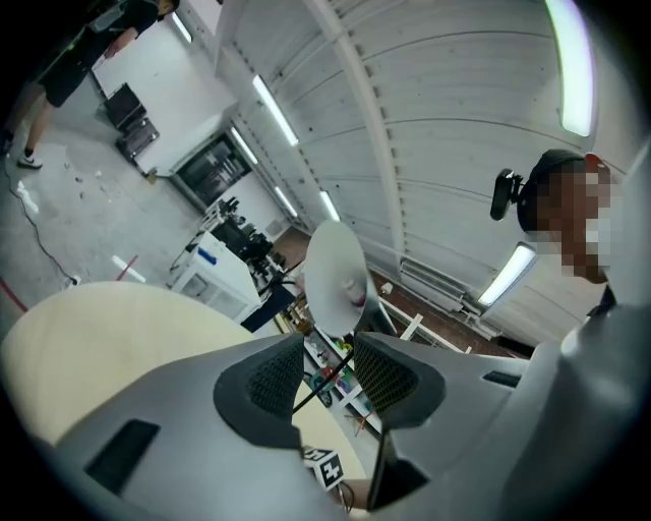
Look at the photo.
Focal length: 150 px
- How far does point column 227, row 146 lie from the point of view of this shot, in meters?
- 3.58 m.
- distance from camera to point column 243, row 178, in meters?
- 4.02 m.
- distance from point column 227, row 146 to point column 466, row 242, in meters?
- 6.14 m.
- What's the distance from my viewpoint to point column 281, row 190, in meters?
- 4.41 m.
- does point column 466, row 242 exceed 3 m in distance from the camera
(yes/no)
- No.
